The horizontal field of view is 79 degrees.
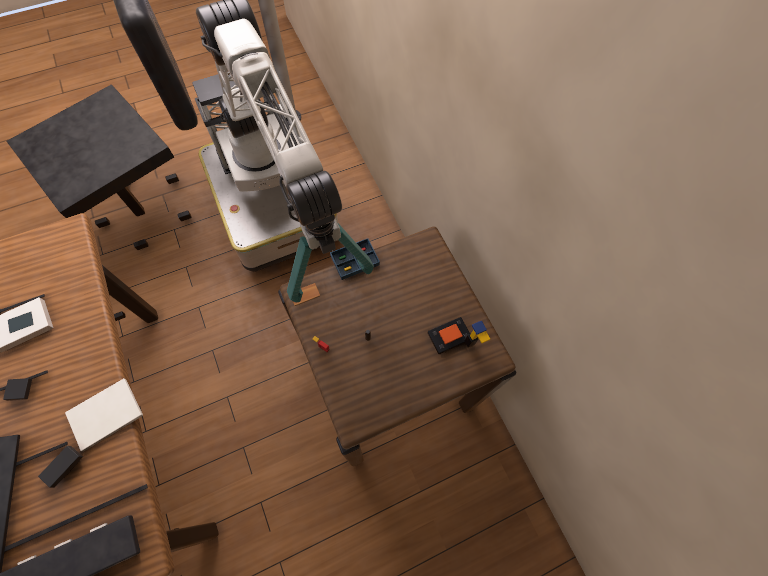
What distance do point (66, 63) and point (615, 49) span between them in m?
3.35

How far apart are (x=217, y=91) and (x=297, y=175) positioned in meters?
1.26

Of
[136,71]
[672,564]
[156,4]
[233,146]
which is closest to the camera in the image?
[672,564]

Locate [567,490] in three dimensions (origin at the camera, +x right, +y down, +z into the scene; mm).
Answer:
(677, 747, 1729)

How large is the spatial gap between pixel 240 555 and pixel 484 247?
1.55m

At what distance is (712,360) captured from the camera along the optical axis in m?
0.86

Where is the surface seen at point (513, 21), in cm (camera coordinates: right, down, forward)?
(28.2, -58.0, 101.9)

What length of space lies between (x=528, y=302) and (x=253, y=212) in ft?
4.47

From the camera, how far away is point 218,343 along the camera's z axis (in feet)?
7.34

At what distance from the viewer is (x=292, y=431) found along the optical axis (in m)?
2.08

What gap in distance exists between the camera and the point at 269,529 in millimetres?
1927

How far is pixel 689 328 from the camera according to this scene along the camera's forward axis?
88.2cm

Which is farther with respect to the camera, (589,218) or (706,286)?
(589,218)

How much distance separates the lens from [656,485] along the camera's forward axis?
1.18m

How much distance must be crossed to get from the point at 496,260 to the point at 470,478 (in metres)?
1.03

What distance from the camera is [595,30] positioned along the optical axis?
82.4cm

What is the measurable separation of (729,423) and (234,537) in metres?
1.80

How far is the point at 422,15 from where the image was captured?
4.560 feet

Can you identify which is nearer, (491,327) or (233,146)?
(491,327)

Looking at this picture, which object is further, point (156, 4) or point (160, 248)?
point (156, 4)

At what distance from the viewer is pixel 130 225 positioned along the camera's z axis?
2482mm

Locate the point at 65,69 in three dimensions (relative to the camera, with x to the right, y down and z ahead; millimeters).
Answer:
(-1980, -1359, 2913)

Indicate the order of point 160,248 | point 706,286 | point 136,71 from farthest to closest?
point 136,71
point 160,248
point 706,286
